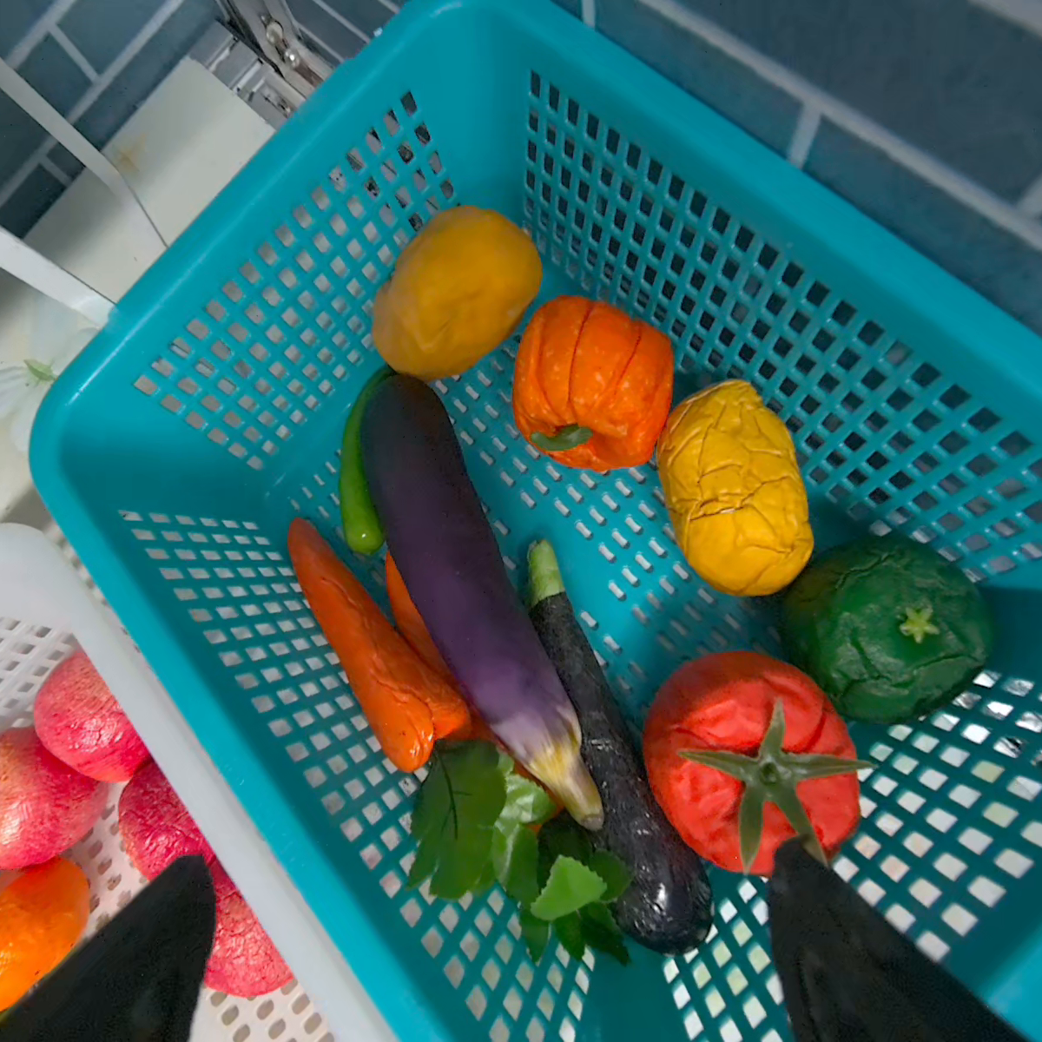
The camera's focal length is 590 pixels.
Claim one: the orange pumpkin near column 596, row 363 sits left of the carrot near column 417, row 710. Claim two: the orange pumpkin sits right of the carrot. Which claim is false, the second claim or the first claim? The first claim.
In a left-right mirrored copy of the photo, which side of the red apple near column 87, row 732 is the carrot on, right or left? Left.
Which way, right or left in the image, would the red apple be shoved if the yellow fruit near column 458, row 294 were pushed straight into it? Left.
